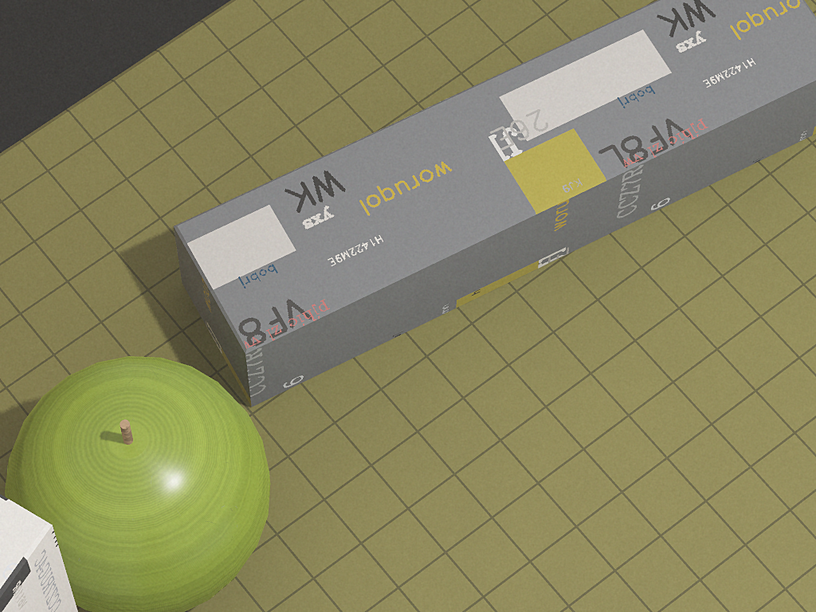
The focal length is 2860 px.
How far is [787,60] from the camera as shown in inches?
31.67

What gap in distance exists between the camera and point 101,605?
73.6cm

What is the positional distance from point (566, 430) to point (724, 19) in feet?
0.41

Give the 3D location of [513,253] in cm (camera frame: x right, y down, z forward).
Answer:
(2.9, -1.5, 79.8)

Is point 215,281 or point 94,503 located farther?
point 215,281

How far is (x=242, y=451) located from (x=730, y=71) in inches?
7.12

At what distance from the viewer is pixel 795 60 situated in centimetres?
80.4

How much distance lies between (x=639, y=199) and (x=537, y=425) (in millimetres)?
72

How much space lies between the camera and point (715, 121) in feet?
2.61

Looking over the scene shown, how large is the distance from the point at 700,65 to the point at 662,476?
11.6cm

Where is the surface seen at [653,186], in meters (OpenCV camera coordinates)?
(0.069, -0.034, 0.808)

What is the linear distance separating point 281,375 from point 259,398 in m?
0.01

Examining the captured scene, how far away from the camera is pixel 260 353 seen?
2.524ft

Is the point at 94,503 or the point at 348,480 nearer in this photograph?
the point at 94,503

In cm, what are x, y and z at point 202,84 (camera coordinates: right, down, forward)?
(-6.0, -6.5, 84.3)

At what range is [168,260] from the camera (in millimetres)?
817

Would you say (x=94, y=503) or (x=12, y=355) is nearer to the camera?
(x=94, y=503)

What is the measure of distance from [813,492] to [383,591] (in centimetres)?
12.1

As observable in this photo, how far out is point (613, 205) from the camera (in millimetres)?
806

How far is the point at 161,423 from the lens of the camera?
2.385 ft

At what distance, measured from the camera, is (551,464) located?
31.12 inches
